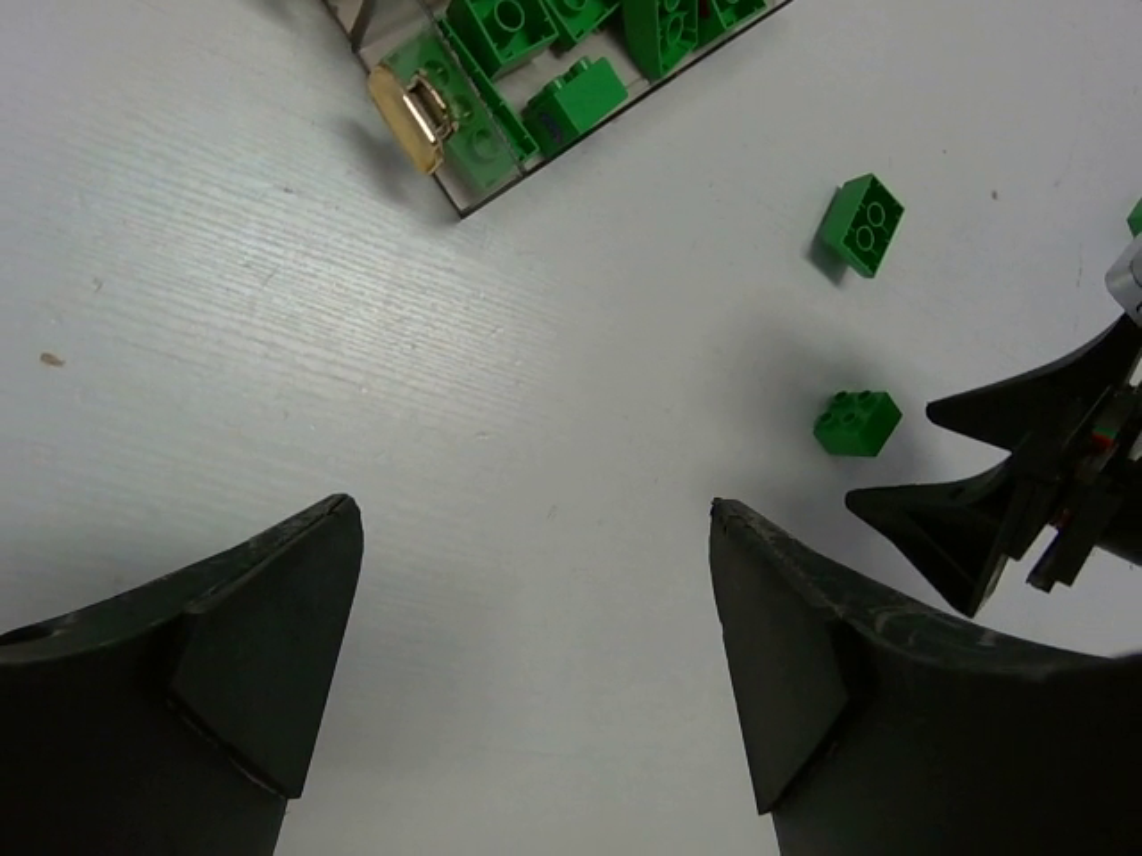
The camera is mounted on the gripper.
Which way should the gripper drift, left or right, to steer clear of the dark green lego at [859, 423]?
Left.

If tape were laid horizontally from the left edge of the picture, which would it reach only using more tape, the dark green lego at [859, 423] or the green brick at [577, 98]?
The dark green lego.

